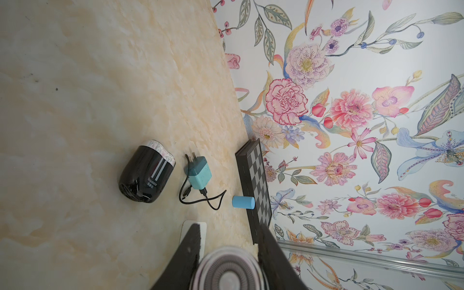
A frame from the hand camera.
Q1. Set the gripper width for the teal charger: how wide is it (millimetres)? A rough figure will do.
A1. 43 mm.

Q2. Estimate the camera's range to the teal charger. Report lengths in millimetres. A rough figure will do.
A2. 293 mm.

